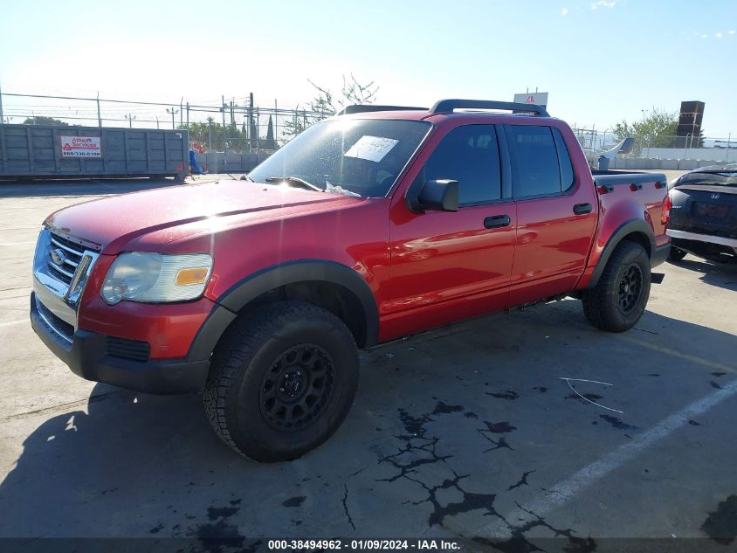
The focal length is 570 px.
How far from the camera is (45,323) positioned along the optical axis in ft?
10.1

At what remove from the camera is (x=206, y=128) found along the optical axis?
27259 mm

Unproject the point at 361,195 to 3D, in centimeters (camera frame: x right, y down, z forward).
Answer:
(-4, -48, 337)

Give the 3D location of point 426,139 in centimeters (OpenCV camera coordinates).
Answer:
(36, -86, 357)

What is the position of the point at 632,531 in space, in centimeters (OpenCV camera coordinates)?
(118, 114, 256)

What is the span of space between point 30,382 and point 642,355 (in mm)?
4634

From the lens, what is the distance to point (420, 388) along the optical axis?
401 cm

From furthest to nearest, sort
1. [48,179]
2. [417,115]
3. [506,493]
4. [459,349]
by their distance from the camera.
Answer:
[48,179] → [459,349] → [417,115] → [506,493]

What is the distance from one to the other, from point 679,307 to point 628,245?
1.68m

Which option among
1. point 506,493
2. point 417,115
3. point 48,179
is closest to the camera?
point 506,493

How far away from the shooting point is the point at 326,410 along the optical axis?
10.3 ft

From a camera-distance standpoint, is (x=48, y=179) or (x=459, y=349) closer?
(x=459, y=349)

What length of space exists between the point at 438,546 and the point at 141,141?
2029 centimetres

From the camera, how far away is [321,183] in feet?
11.8

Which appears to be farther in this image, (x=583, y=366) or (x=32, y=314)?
(x=583, y=366)

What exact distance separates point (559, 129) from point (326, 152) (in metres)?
1.97

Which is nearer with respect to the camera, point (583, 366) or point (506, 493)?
point (506, 493)

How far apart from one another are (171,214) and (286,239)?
635 millimetres

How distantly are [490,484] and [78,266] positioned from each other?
2.31 m

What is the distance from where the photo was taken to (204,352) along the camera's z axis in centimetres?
268

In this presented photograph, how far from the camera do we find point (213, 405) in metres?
2.78

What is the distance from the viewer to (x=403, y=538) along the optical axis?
2.47 metres

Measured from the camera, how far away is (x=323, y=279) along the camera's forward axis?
301 cm
